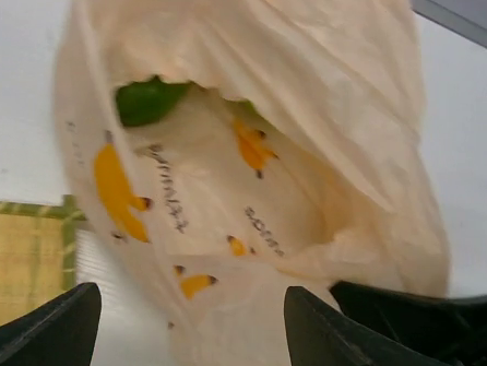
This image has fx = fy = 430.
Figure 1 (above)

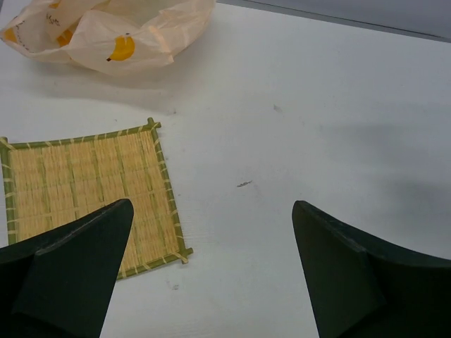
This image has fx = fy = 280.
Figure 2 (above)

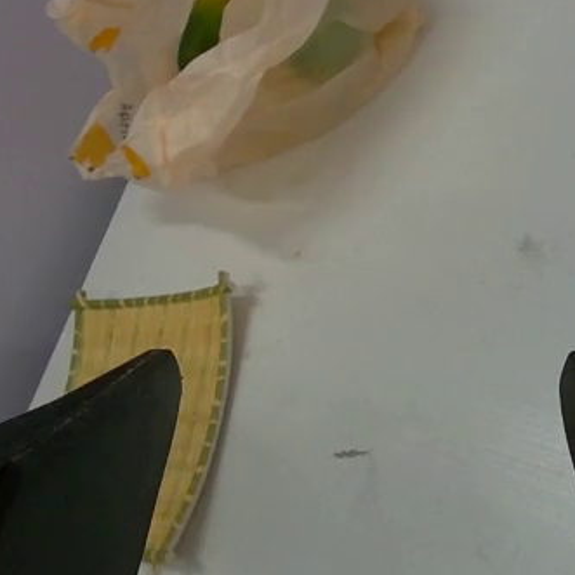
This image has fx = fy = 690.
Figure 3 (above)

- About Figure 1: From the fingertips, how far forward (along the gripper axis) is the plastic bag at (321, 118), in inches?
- 4.6 inches.
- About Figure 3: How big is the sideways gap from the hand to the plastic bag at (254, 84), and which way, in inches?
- 2.9 inches to the left.
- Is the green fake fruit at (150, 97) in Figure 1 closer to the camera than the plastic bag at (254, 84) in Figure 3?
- Yes.
